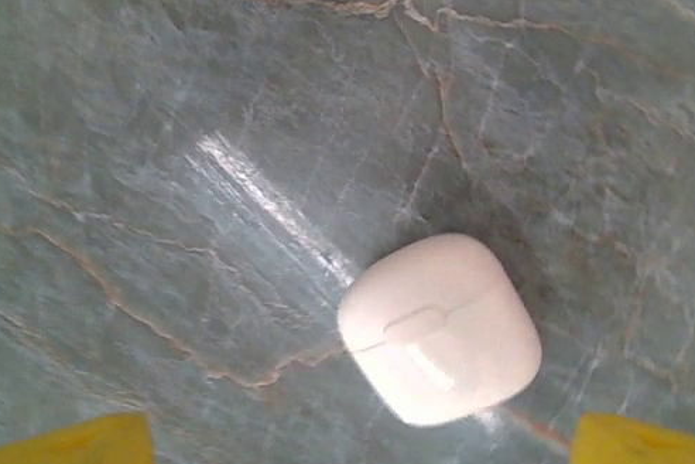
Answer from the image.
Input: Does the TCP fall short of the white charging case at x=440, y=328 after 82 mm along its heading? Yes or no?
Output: No
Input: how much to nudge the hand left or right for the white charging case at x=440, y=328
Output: 18 mm to the right
